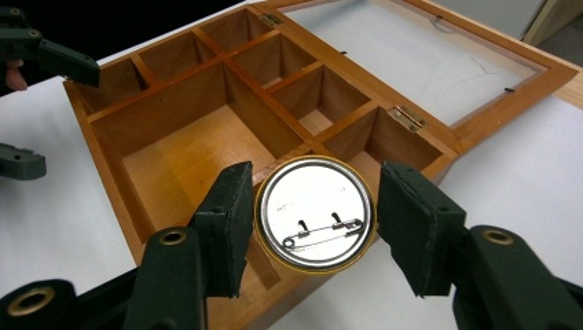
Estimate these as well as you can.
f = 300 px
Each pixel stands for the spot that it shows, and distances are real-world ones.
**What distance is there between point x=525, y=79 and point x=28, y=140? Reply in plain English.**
The distance is about 18.6 inches.

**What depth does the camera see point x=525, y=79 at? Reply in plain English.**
Roughly 10.6 inches from the viewpoint.

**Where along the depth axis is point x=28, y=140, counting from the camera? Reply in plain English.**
Approximately 11.4 inches.

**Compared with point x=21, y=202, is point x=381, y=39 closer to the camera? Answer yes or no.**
No.

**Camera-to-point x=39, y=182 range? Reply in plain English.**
Depth: 10.3 inches.

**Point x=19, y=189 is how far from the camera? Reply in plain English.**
Around 10.1 inches.

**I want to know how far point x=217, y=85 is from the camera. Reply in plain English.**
Estimated at 10.9 inches.

